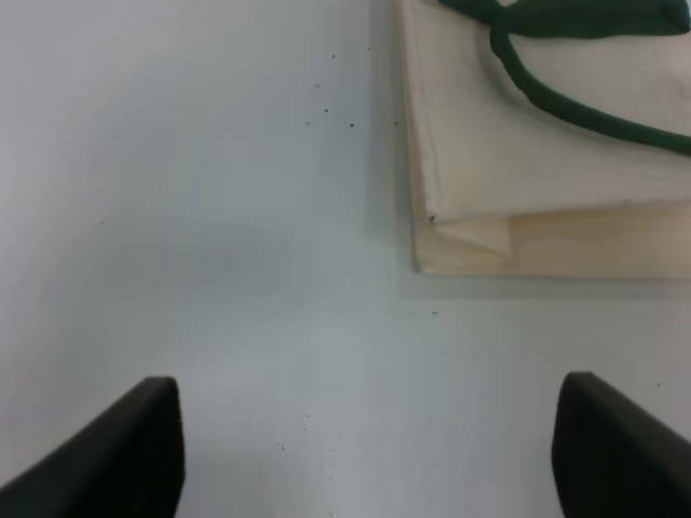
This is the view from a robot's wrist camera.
Q1. Of pixel (162,459) and pixel (184,193), which is a longer way from the camera?
A1. pixel (184,193)

Q2. does pixel (553,261) exceed 7 inches in distance from the camera
Write 1 for yes and 0 for no.
A2. 1

Q3. Camera distance of pixel (107,318), in inches? Number only.
A3. 14

Q4. What's the z-distance of pixel (393,144) from the camera, in inches? Number only.
A4. 17

Q5. How far is pixel (62,165) from where the picture was taken, in inches? Number only.
A5. 16

Q6. Pixel (675,335) is how far from the camera, in inches? Number only.
A6. 14

